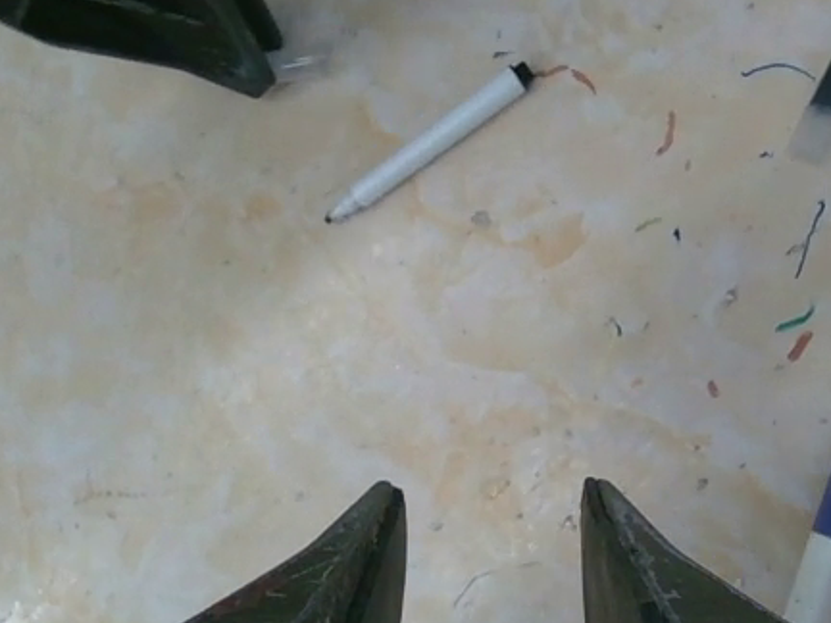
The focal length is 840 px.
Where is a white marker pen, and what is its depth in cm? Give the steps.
Position in the image: (506, 89)
Edge pixels: (325, 219), (529, 71)
Span in pixels = sqrt((529 - 325)^2 + (219 - 71)^2) = 252 px
Physical span: about 8.6 cm
Distance = focal length * physical span / span in pixels = 840 * 8.6 / 252 = 28.7 cm
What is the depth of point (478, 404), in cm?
26.7
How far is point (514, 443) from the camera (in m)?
0.262
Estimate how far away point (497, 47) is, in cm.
28.2
